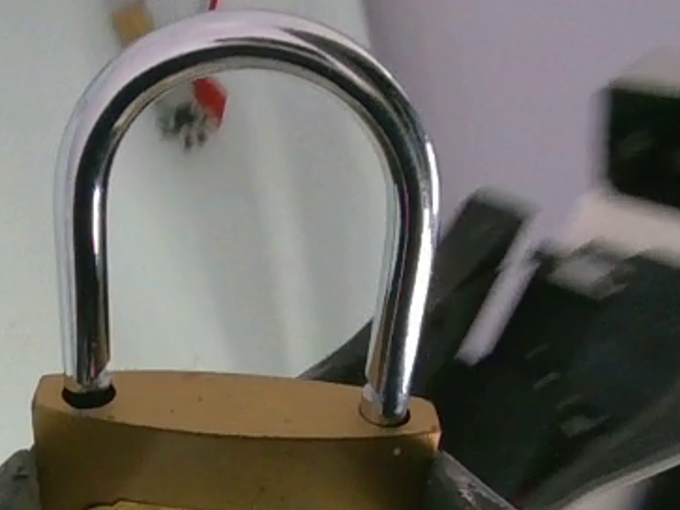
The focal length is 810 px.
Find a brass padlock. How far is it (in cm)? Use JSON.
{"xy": [229, 480], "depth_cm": 12.9}
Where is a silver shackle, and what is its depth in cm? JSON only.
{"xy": [223, 40], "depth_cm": 10.7}
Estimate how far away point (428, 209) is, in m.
0.118
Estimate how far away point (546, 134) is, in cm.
80.0
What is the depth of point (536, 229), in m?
0.819
